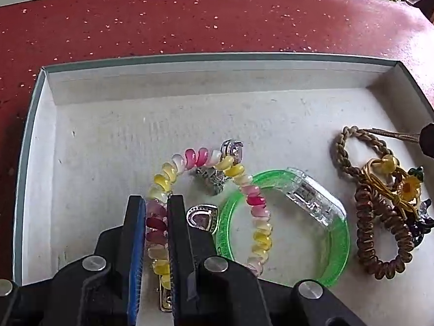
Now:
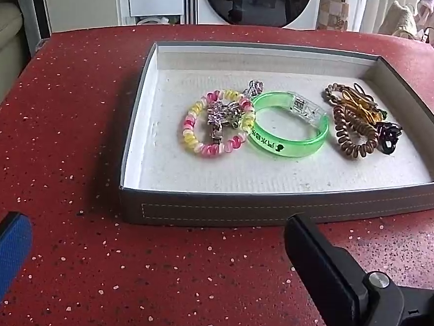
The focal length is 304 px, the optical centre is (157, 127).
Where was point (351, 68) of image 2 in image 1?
[357, 77]
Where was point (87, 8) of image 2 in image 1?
out of view
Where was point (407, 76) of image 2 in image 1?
[412, 72]
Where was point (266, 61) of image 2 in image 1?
[240, 79]
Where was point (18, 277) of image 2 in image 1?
out of view
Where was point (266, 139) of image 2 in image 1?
hidden
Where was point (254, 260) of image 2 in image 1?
out of view
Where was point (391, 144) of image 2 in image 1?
[417, 233]
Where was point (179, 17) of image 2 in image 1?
out of view
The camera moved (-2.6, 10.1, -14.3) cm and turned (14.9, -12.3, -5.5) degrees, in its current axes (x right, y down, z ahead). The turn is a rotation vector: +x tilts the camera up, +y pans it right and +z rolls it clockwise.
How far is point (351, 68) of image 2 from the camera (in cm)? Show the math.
In image 1: (357, 77)
Lens distortion: too large to triangulate
Depth by eye ≈ 31.7 cm
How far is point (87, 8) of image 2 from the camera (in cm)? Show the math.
In image 1: out of view, so can't triangulate
Depth by eye ≈ 95.0 cm
